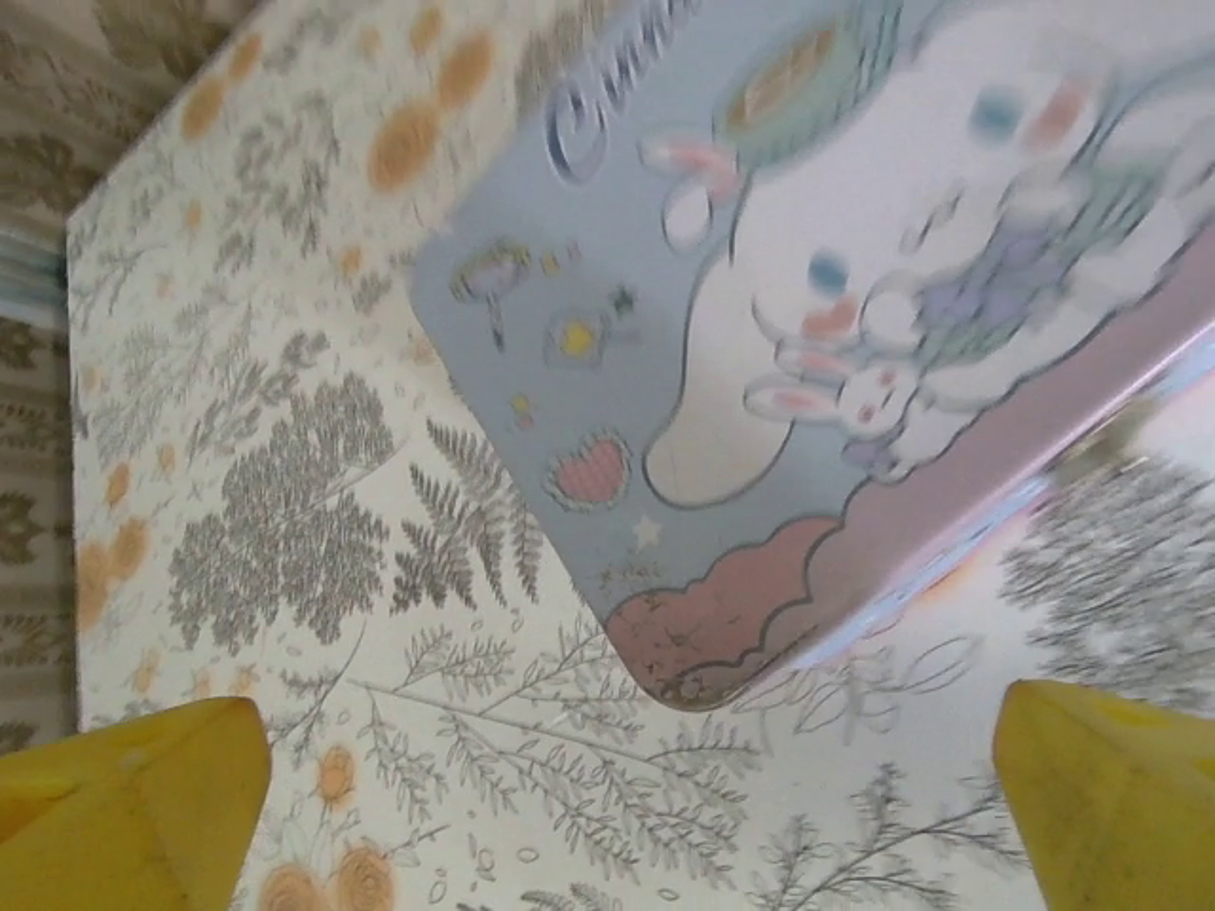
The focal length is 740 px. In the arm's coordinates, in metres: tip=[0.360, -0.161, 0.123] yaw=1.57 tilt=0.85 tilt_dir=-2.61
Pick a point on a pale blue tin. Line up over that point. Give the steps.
Pale blue tin: pixel (798, 323)
Spot straight below the gripper: (731, 706)
Offset right in the image ≈ 0.017 m
Offset up in the image ≈ 0.064 m
Image right, in the arm's axes = (cos(yaw), sin(yaw)) = (cos(1.57), sin(1.57)) = (0.001, 1.000)
Image up, in the arm's axes = (-sin(yaw), cos(yaw)) = (-1.000, 0.001)
Move = offset right × image right + offset up × image up = 0.017 × (0.001, 1.000) + 0.064 × (-1.000, 0.001) = (-0.064, 0.017) m
Target = tip + move = (0.360, -0.161) + (-0.064, 0.017) = (0.296, -0.144) m
Distance to move = √((-0.064)² + 0.017²) = 0.066 m
Lined up already (within 0.02 m)? 0.066 ≥ 0.02, so no
